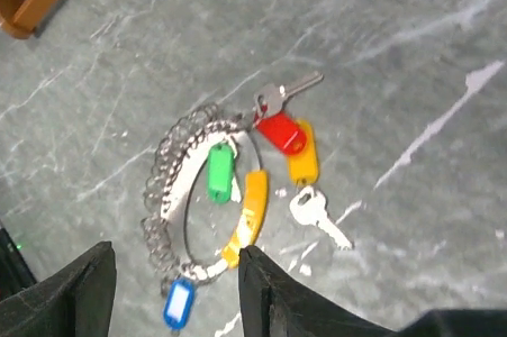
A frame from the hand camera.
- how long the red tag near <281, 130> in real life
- about 3.6 centimetres
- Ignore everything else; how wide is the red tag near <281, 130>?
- about 2.2 centimetres
